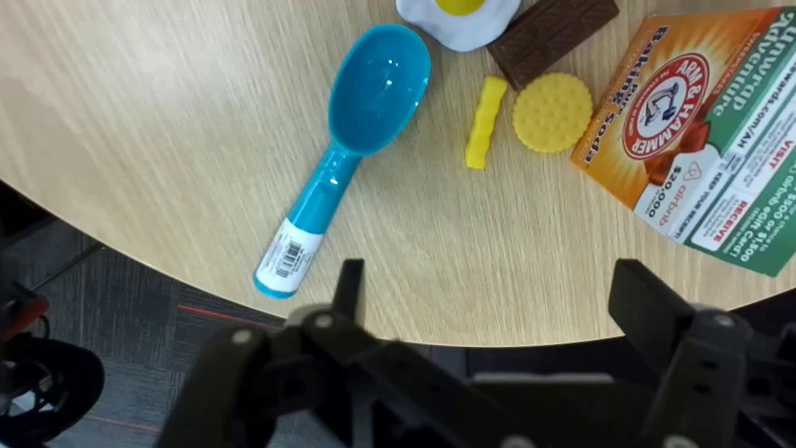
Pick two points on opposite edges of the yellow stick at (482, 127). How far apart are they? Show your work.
Physical size ≈ 5.4 cm
Edges: (471, 168), (497, 76)
Size in pixels = √((497 − 471)² + (168 − 76)²) = 96 px
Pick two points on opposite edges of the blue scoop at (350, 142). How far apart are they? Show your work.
Physical size ≈ 17.9 cm
Edges: (273, 298), (408, 28)
Size in pixels = √((408 − 273)² + (298 − 28)²) = 302 px
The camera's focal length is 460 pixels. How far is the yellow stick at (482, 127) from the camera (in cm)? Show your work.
Distance = focal length × physical size / size in pixels = 460 × 5.4 / 96 = 25.9 cm
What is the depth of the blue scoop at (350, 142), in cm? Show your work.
Distance = focal length × physical size / size in pixels = 460 × 17.9 / 302 = 27.3 cm
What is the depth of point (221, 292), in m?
0.32
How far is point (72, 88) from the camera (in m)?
0.26
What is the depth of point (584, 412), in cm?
8.8
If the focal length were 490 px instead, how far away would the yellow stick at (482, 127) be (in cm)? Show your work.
Distance = focal length × physical size / size in pixels = 490 × 5.4 / 96 = 27.6 cm
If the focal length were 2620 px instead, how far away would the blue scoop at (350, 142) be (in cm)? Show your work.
Distance = focal length × physical size / size in pixels = 2620 × 17.9 / 302 = 155.3 cm
